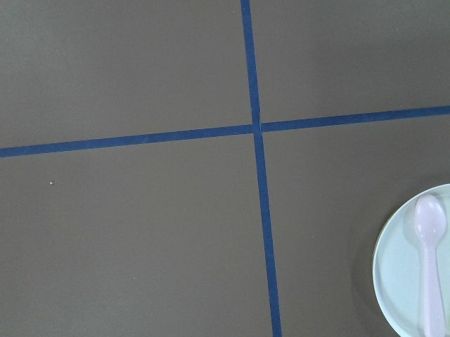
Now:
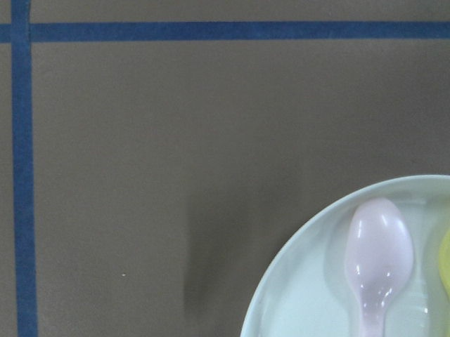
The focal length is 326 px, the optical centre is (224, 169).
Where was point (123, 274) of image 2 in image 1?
[310, 236]
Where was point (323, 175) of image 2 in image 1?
[402, 184]
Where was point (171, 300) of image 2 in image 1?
[333, 246]
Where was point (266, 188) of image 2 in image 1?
[375, 192]
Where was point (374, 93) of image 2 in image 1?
[425, 142]
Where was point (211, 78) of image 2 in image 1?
[345, 142]
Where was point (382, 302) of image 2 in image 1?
[433, 242]
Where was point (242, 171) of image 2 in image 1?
[363, 185]
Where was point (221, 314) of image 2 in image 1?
[357, 252]
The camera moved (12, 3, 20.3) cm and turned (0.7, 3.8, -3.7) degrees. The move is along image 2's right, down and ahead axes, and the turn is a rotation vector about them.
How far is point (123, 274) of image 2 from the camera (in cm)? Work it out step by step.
In image 1: (310, 236)
Lens distortion: small
With the camera's turn undone = (310, 236) rotated by (-0.7, -3.8, 3.7) degrees = (283, 244)
Parallax in x = 283 − 123 = 160 px
Pixels from centre = 283 − 224 = 59 px
Depth = (focal length × move right − pixels from centre × move ahead) / parallax = (326 × 12 − 59 × 20.3) / 160 = (3912 − 1197.7) / 160 = 2714.3 / 160 = 17.0 cm
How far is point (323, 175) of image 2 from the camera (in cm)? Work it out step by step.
In image 1: (402, 184)
Lens distortion: small
With the camera's turn undone = (402, 184) rotated by (-0.7, -3.8, 3.7) degrees = (374, 198)
Parallax in x = 374 − 323 = 51 px
Pixels from centre = 374 − 224 = 150 px
Depth = (focal length × move right − pixels from centre × move ahead) / parallax = (326 × 12 − 150 × 20.3) / 51 = (3912 − 3045) / 51 = 867 / 51 = 17.0 cm
